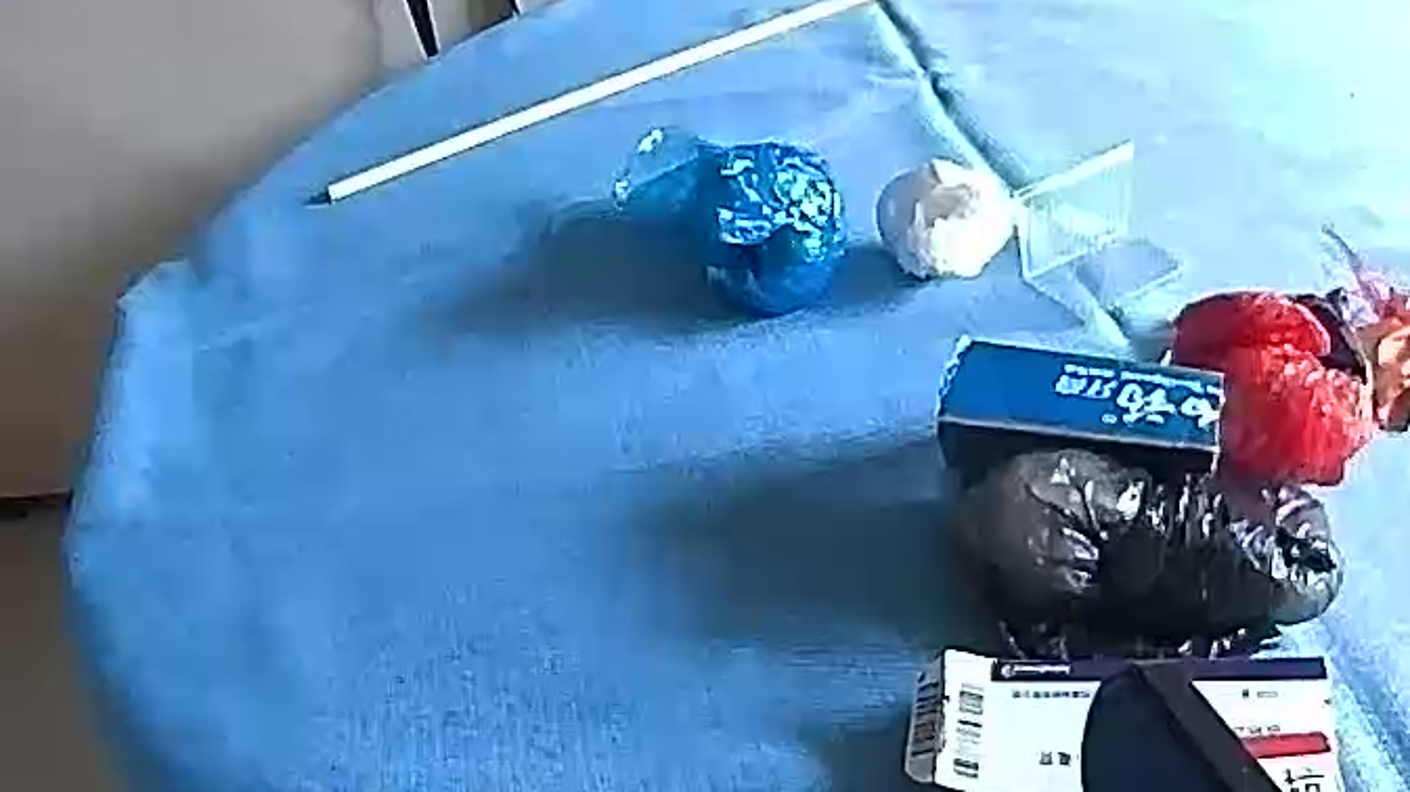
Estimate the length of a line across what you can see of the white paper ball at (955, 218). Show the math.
Actual span ≈ 6.0 cm
Edge pixels: (876, 218), (1015, 218)
Span in pixels = 1015 - 876 = 139 px
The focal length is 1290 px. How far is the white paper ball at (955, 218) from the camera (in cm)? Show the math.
Distance from the camera = focal length * actual span / span in pixels = 1290 * 6.0 / 139 = 55.7 cm
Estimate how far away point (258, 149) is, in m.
1.055
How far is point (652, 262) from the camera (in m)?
0.586
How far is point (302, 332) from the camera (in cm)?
59.0
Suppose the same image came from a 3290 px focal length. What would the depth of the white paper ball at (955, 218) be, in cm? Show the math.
Distance from the camera = focal length * actual span / span in pixels = 3290 * 6.0 / 139 = 142.0 cm
